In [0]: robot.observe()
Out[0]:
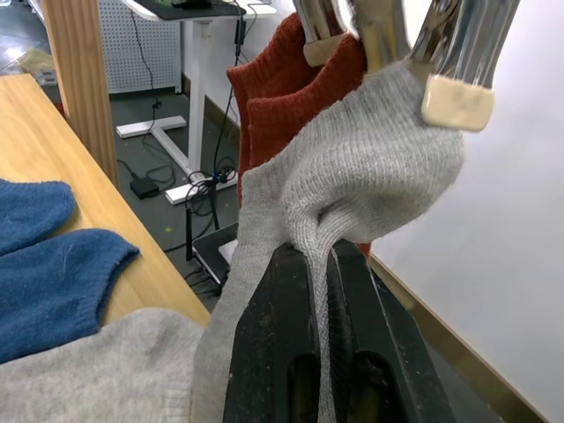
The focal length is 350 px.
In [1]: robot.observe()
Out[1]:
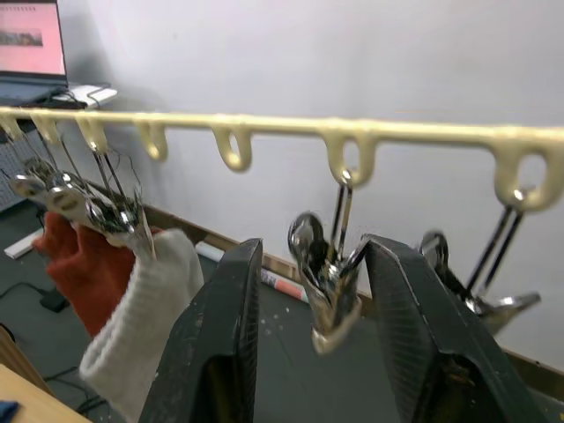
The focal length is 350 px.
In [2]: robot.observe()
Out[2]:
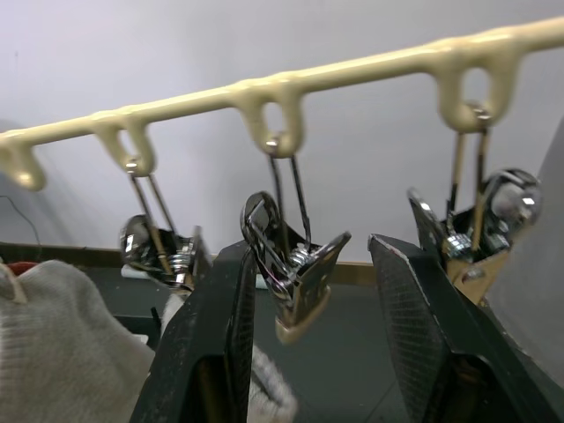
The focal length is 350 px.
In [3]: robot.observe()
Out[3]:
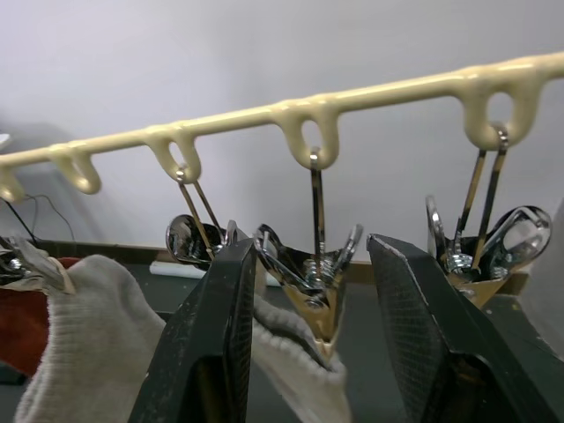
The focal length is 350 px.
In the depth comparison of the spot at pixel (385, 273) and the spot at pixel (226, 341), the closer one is the spot at pixel (226, 341).
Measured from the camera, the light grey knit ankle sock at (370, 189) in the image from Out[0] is 8.0 cm away.
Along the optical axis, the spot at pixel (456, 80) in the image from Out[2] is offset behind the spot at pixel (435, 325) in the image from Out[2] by 4.1 cm.
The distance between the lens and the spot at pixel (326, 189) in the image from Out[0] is 8.2 cm.
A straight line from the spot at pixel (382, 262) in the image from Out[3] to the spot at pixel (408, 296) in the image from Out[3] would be 2.0 cm long.
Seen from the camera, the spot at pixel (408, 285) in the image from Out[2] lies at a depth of 7.7 cm.
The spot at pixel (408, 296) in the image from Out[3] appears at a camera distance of 7.7 cm.
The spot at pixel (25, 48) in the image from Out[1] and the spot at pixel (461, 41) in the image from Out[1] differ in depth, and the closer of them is the spot at pixel (461, 41) in the image from Out[1].
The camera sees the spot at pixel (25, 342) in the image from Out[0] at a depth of 21.2 cm.
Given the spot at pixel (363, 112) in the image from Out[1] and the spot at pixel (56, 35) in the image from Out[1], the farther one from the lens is the spot at pixel (56, 35) in the image from Out[1].
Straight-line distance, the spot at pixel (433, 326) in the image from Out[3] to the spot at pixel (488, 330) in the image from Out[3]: 1.0 cm.
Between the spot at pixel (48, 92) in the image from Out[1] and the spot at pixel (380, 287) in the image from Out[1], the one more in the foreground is the spot at pixel (380, 287) in the image from Out[1].
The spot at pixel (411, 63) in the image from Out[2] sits 10.4 cm from the camera.
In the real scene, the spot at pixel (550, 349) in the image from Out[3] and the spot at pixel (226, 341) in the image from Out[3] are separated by 107.4 cm, point to point.
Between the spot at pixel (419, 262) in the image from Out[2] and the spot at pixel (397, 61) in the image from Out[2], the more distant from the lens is the spot at pixel (397, 61) in the image from Out[2].
